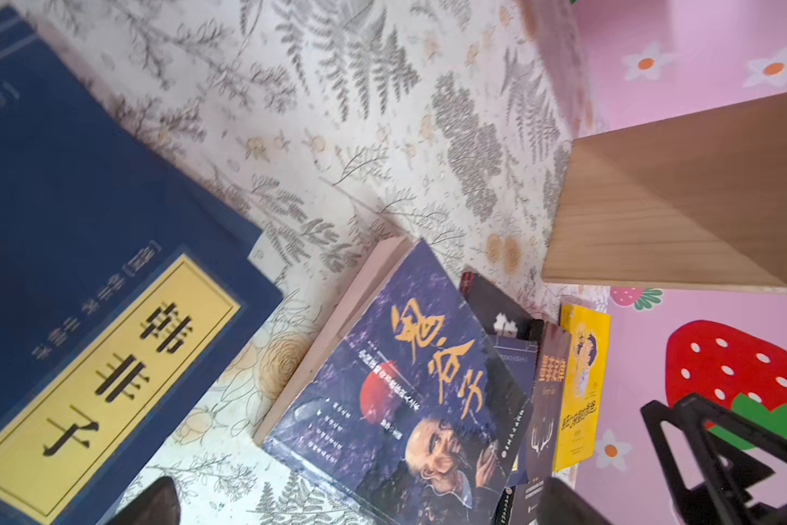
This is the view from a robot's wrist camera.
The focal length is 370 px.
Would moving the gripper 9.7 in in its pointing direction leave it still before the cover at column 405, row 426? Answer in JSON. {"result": false}
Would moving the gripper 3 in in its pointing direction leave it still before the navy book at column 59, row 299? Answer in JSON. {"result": false}
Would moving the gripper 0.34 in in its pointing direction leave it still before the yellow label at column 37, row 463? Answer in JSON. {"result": true}
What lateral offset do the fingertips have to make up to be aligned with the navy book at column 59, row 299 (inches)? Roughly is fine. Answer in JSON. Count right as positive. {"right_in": -4}
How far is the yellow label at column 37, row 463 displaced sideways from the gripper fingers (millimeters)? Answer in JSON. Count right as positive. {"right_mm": -105}
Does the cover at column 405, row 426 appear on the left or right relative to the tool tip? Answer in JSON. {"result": "right"}
